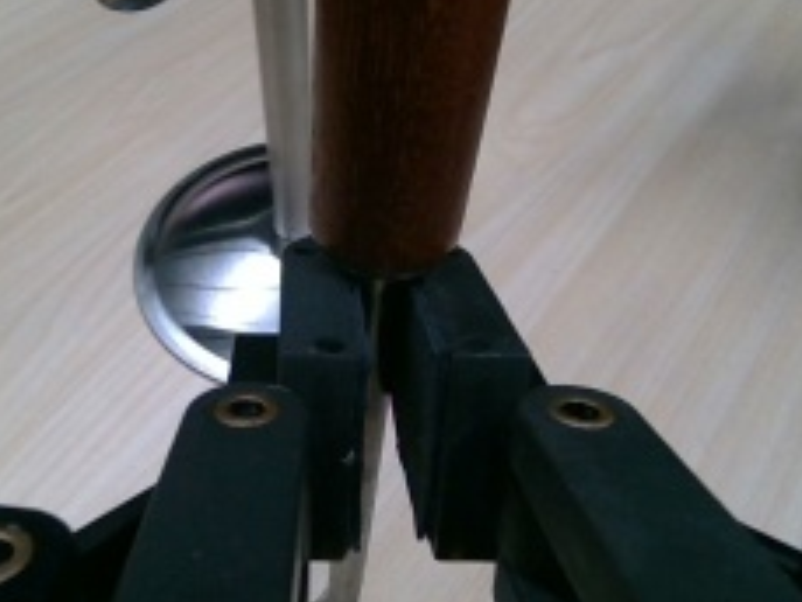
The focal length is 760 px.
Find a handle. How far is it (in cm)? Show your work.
Pixel: (415, 50)
Opposite edges: (317, 74), (493, 77)
Size in pixels = √((493 − 317)² + (77 − 74)²) = 176 px
Real size ≈ 1.8 cm
Distance from the camera = focal length × real size ÷ size in pixels = 760 × 1.8 ÷ 176 = 7.8 cm
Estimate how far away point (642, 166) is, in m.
0.381
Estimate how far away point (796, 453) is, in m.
0.287
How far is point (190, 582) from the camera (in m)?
0.054
